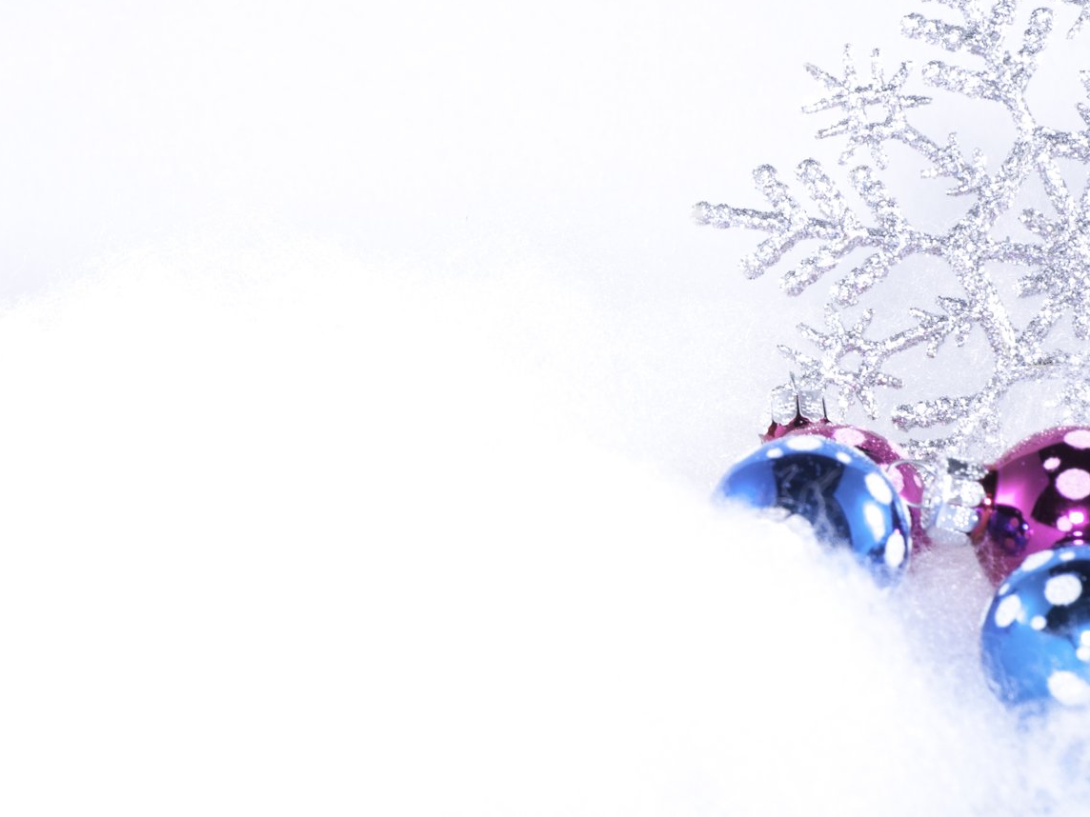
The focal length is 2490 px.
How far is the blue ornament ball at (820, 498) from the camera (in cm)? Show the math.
Edges: (733, 465), (909, 556)
Physical span ≈ 3.0 cm
Apparent span = √((909 − 733)² + (556 − 465)²) = 198 px
Distance = focal length × physical span / apparent span = 2490 × 3.0 / 198 = 37.7 cm
